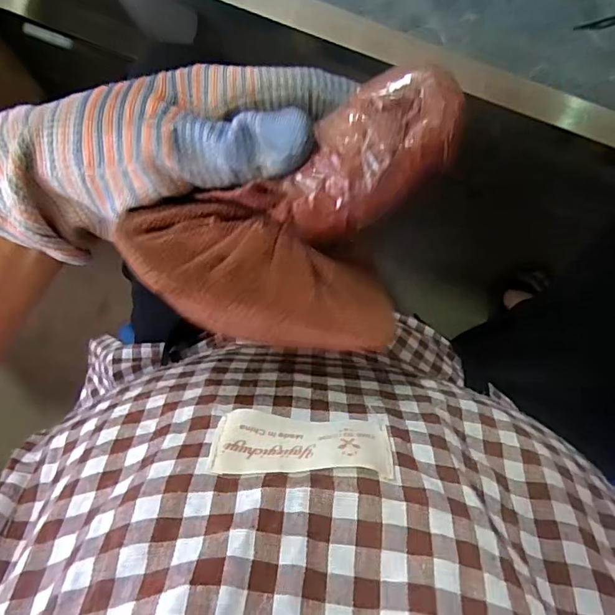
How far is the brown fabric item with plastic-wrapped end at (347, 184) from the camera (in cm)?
18.2
